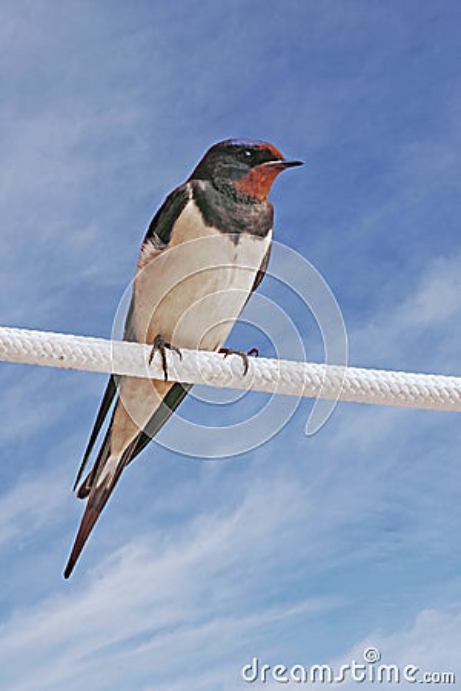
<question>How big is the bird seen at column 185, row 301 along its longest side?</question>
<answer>Approx. 16.3 cm.</answer>
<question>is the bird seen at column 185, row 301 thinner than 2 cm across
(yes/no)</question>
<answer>No.</answer>
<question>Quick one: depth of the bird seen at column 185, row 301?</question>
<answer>Approx. 52.6 cm.</answer>
